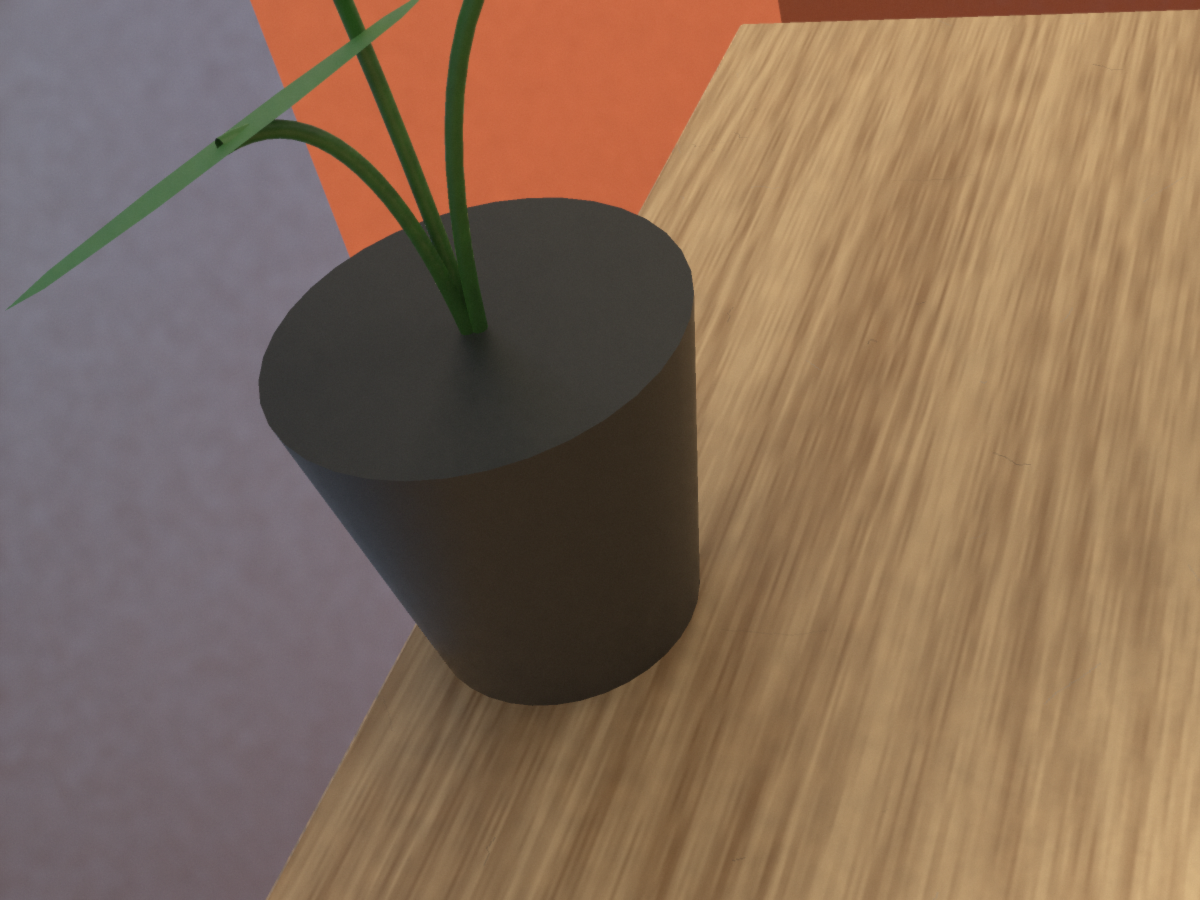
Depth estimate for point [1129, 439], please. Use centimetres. about 46.0 centimeters
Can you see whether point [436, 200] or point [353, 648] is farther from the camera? point [436, 200]
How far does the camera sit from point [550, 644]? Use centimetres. about 41.2 centimeters
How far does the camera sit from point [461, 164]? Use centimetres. about 36.0 centimeters
